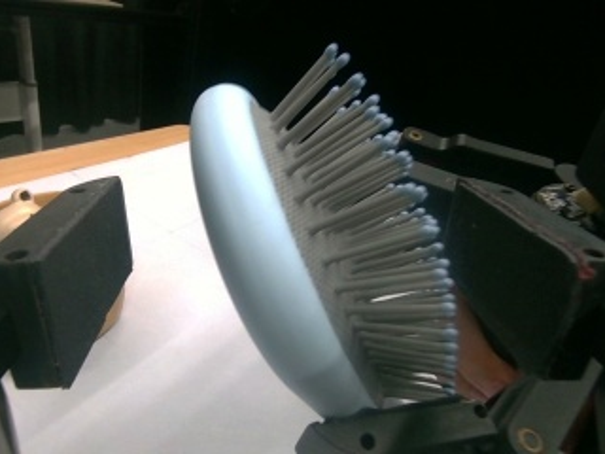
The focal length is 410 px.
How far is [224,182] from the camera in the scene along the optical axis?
2.58 inches

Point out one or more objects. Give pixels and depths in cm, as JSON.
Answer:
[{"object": "brush", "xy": [265, 256], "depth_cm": 6.3}]

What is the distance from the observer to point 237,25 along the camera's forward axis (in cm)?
143.8

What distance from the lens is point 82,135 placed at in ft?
7.185

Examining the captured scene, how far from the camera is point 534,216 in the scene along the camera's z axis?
95 mm

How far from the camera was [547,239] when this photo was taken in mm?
86

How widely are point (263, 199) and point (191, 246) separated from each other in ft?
1.021

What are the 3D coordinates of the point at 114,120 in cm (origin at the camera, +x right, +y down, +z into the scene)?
(-111.2, -63.2, 233.9)

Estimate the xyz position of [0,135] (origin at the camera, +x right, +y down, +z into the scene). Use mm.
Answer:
(-1428, -436, 1824)

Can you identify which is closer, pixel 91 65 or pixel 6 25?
pixel 6 25

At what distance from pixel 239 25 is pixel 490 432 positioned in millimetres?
1573

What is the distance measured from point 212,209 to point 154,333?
0.232 m

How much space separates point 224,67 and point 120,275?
5.065 feet

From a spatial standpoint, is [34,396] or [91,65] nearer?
[34,396]

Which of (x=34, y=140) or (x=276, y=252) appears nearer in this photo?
(x=276, y=252)

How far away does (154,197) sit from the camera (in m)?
0.417

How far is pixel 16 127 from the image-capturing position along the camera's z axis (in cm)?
185.5

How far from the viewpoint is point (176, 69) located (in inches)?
56.07
